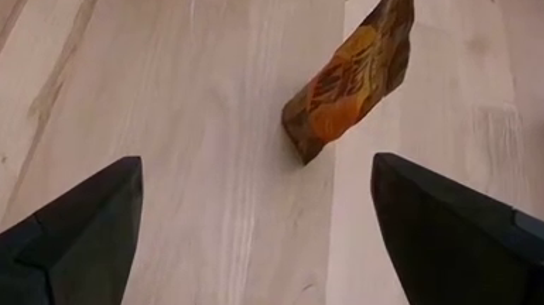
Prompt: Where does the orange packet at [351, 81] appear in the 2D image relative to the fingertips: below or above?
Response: above

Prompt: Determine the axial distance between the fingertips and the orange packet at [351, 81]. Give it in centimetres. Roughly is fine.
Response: 14 cm

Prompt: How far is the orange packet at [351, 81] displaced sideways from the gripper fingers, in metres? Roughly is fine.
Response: right 0.07 m

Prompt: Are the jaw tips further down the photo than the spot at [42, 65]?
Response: yes

